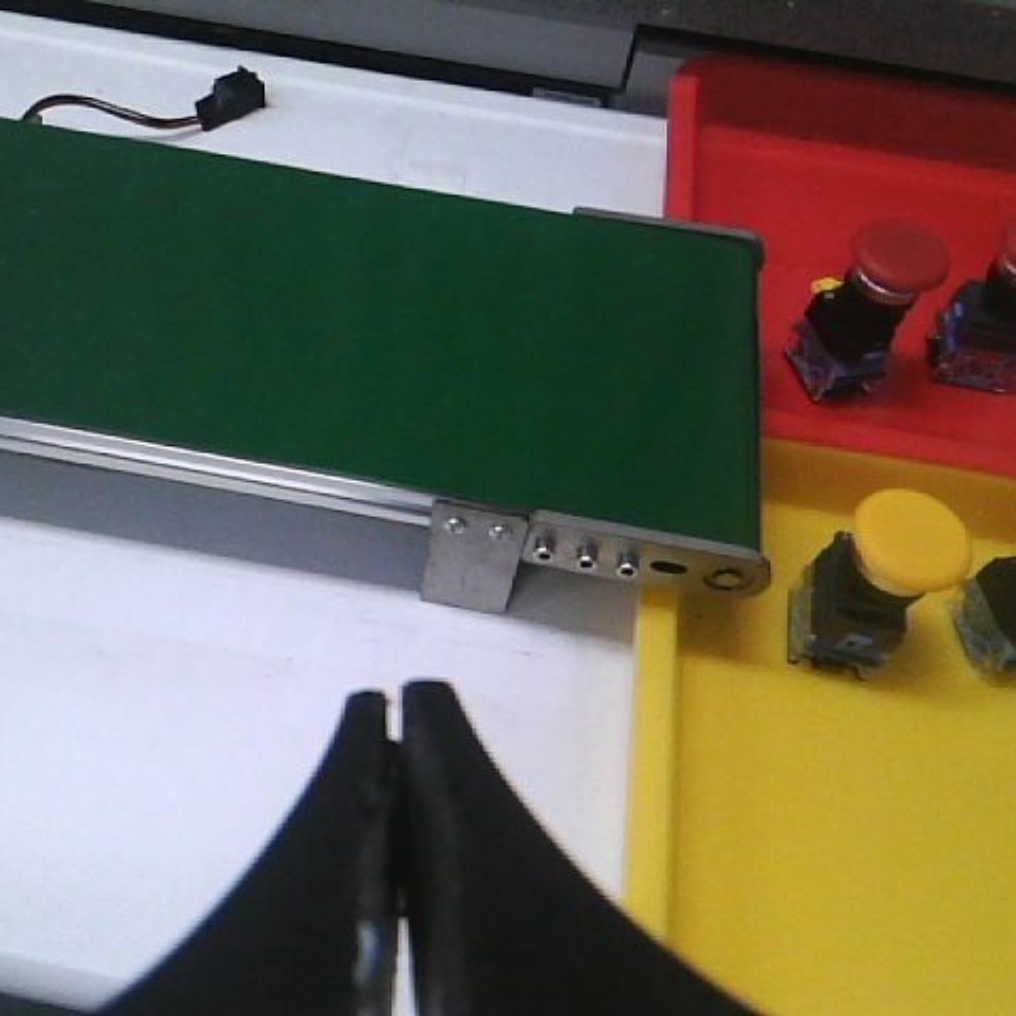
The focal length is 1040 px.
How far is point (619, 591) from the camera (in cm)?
41.3
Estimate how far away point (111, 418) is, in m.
0.361
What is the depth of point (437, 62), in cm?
59.6
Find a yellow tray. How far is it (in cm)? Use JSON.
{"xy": [851, 845], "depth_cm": 35.6}
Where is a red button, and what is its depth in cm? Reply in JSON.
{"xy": [898, 255], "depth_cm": 41.1}
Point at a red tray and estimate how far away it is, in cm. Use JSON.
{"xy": [801, 153], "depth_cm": 56.5}
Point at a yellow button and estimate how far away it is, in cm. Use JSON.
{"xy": [913, 545], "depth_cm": 33.6}
